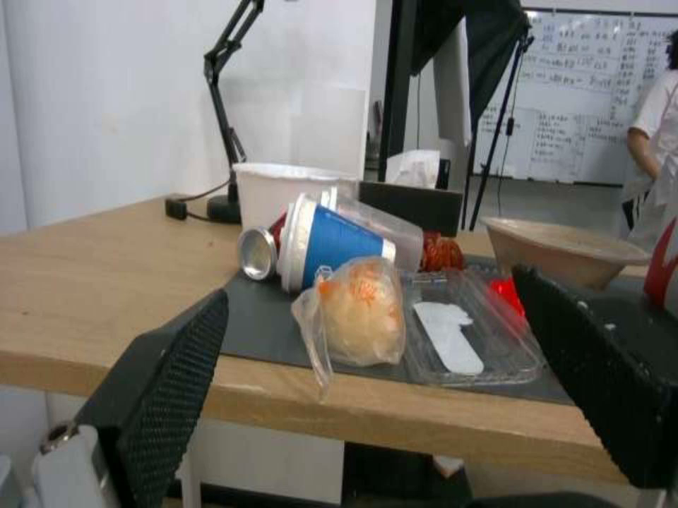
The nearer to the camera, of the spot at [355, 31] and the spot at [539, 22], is the spot at [355, 31].
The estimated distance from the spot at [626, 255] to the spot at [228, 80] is 79 centimeters.
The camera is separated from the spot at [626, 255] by 38 centimeters.
